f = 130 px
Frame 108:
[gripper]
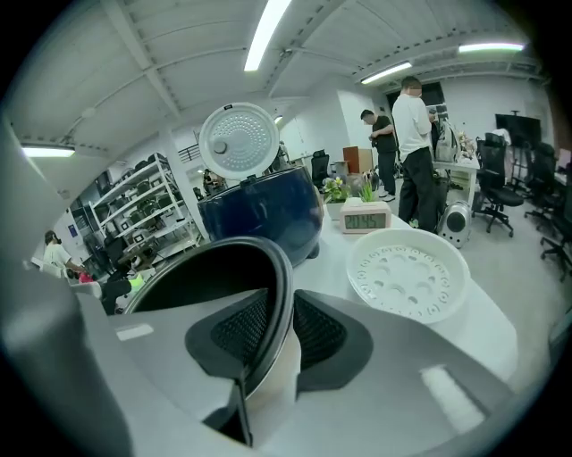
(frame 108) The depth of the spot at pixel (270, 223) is 0.226 metres.
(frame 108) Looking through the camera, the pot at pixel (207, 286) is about 0.174 metres away.
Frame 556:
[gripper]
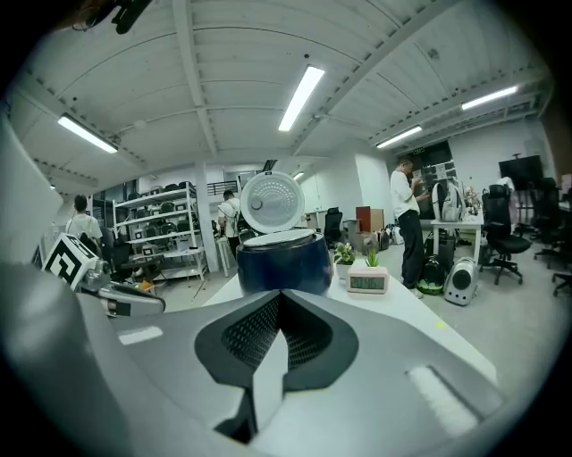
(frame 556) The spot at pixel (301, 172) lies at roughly 4.911 metres from the camera.
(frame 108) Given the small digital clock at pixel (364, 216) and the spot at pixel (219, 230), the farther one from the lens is the small digital clock at pixel (364, 216).
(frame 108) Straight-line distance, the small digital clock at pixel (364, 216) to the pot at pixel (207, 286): 0.377 metres.
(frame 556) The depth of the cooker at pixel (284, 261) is 0.304 metres.
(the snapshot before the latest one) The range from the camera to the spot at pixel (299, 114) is 3.550 metres.
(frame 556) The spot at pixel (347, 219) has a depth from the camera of 3.276 metres.
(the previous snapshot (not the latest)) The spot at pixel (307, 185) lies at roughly 0.260 metres from the camera.
